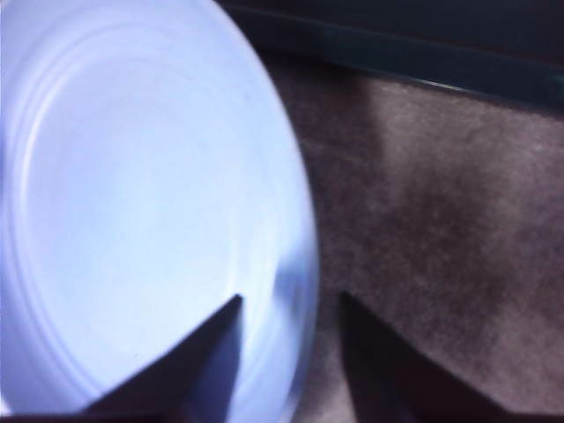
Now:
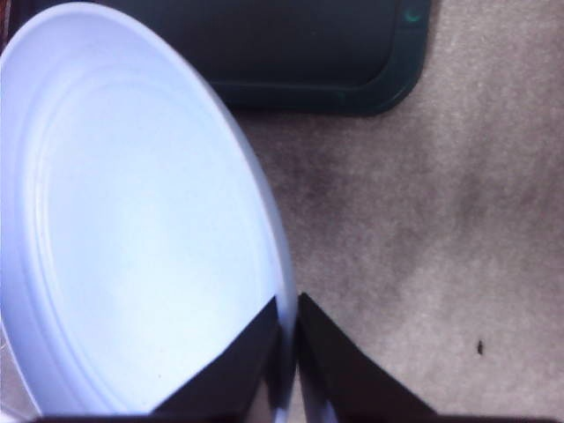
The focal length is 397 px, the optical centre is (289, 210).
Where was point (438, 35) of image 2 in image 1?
out of view
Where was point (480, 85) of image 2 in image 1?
out of view
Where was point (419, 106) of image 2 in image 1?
out of view
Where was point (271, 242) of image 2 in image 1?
moved
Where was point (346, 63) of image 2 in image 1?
out of view
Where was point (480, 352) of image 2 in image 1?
out of view
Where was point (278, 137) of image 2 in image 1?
[401, 129]
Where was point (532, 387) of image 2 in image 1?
out of view
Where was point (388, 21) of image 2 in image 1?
out of view
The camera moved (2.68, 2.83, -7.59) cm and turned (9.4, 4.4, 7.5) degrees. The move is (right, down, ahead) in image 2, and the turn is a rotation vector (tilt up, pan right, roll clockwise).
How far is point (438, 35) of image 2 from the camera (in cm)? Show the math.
In image 1: out of view, so can't triangulate
Estimated depth: about 16.5 cm
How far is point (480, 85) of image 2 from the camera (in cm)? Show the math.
In image 1: out of view, so can't triangulate
Estimated depth: about 15.9 cm
